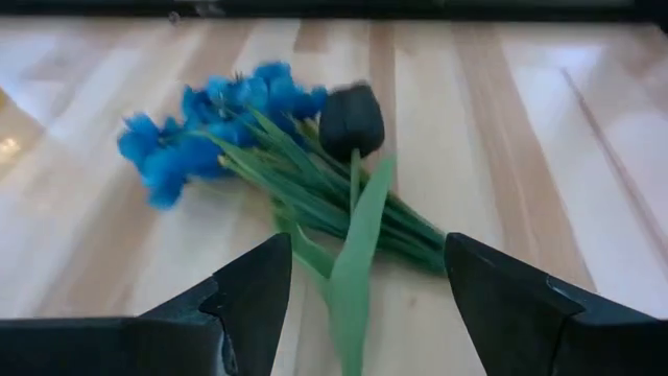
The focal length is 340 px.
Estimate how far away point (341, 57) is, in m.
0.285
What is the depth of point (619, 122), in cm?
22.4
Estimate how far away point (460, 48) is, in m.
0.287
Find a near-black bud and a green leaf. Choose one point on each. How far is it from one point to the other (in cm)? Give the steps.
Near-black bud: at (351, 119), depth: about 17.7 cm
Green leaf: at (358, 260), depth: about 14.8 cm
Difference in the image plane: about 6.8 cm
Depth difference = 17.7 - 14.8 = 2.9 cm
Straight-line distance = sqrt(difference in the image plane^2 + depth difference^2) = sqrt(6.8^2 + 2.9^2) = 7.4 cm
